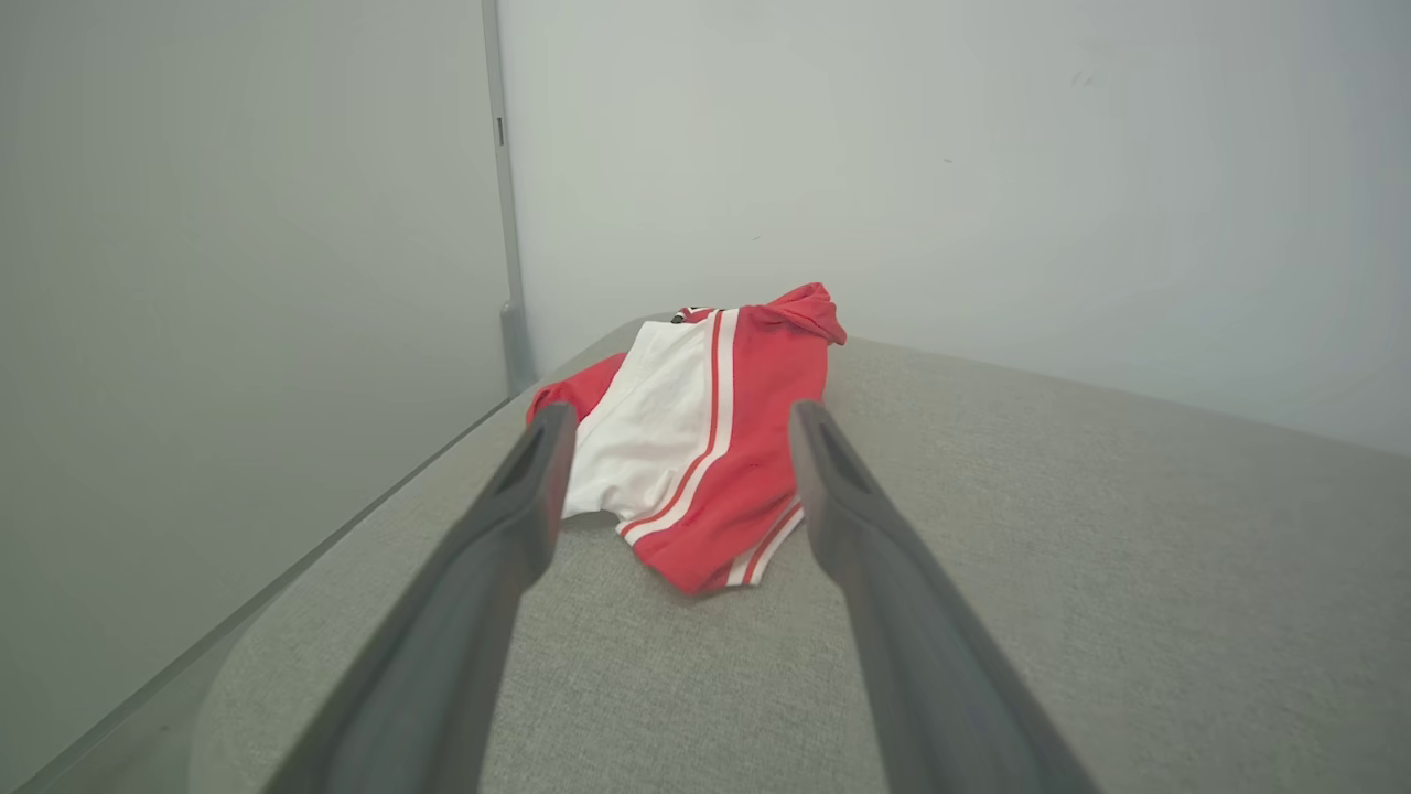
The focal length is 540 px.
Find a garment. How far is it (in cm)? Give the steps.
Location: (706, 431)
Edge pixels: (670, 322), (758, 584)
Size in the image = sqrt((758 - 670)^2 + (584 - 322)^2) = 276 px
Actual size ≈ 15.8 cm
Distance from the camera = focal length * actual size / size in the image = 540 * 15.8 / 276 = 30.9 cm
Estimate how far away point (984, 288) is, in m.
0.638
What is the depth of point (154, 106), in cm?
40.8
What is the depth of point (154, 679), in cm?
48.5
